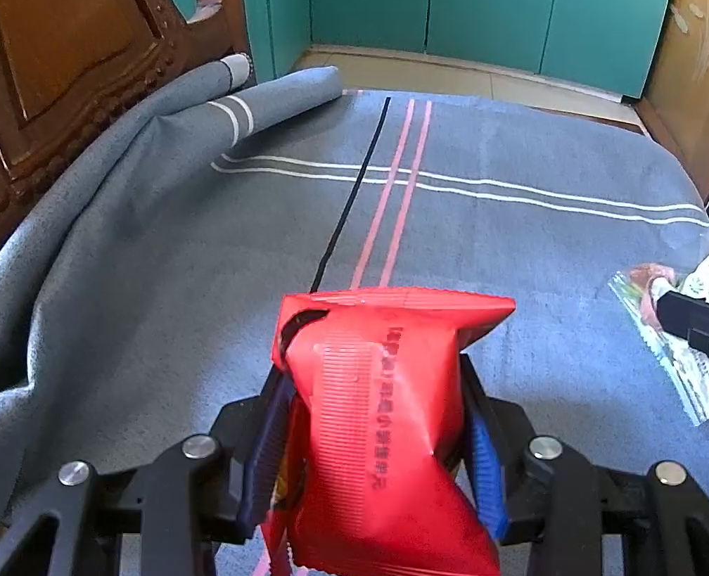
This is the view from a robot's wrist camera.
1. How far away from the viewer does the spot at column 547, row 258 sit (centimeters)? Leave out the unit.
23.2
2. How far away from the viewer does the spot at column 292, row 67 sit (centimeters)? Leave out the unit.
132.8
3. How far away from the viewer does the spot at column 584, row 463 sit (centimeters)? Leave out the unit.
7.0
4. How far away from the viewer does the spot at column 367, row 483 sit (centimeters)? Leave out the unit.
8.9
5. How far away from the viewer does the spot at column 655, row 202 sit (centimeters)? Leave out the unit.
25.4
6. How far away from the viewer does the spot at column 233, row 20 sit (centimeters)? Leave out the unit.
30.7
